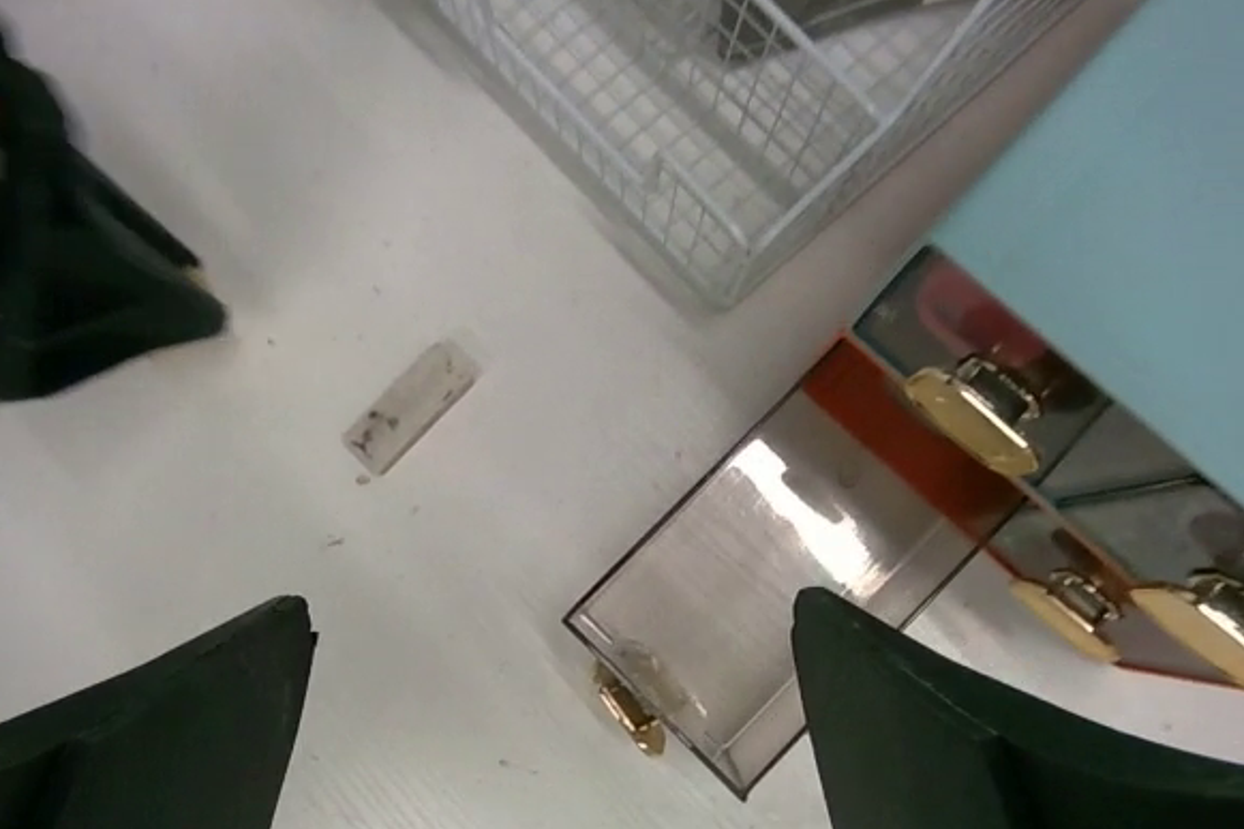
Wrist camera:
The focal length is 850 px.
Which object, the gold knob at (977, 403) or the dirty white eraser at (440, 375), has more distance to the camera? The dirty white eraser.
